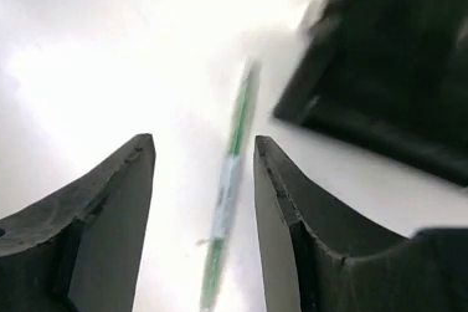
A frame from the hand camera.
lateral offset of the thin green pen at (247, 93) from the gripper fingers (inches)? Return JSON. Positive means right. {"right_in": 0.8}
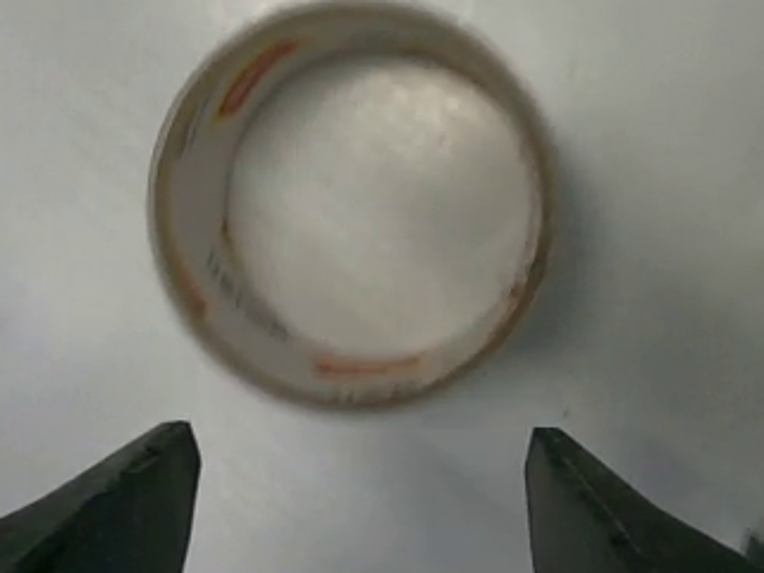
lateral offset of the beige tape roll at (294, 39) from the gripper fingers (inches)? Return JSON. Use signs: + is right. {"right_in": -0.6}
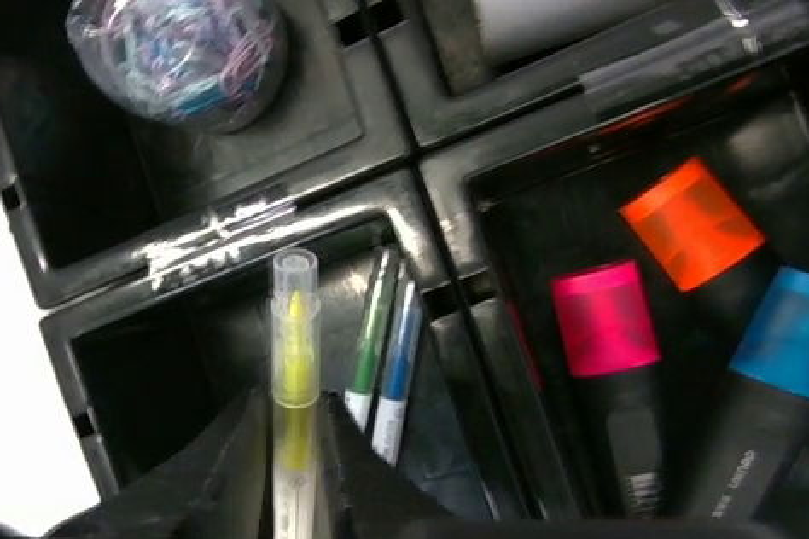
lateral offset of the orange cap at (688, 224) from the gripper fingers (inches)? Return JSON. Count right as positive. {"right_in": 4.6}
